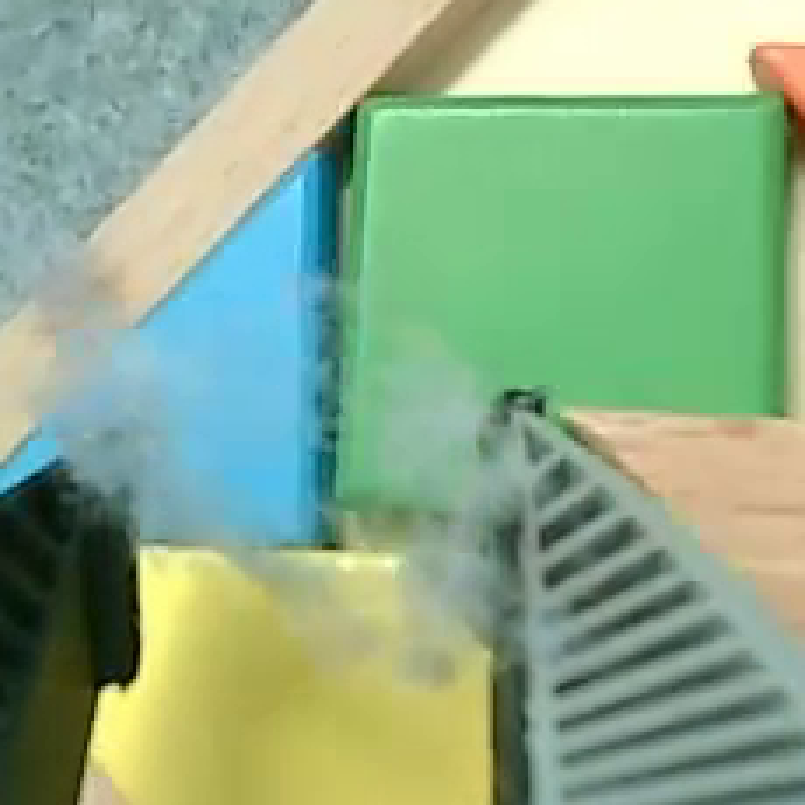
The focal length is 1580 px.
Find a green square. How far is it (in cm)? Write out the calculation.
Location: (579, 246)
Edges: (344, 301), (782, 301)
Size in the image = 782 - 344 = 438 px
Real size ≈ 3.4 cm
Depth = focal length · real size / size in the image = 1580 · 3.4 / 438 = 12.3 cm
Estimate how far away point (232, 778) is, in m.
0.127
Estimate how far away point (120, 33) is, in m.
0.155
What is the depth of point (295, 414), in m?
0.128
